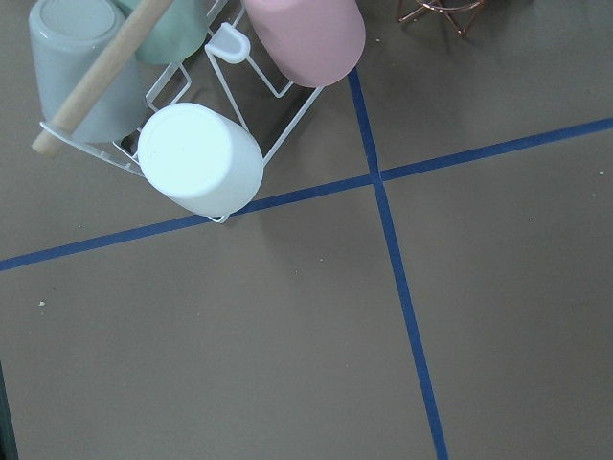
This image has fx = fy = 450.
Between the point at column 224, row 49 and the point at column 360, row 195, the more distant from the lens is the point at column 360, row 195.
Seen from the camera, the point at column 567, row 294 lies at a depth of 40 cm.
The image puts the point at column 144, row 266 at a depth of 43 cm.
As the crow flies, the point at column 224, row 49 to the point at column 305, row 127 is 17 cm.
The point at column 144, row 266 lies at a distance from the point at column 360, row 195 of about 22 cm.
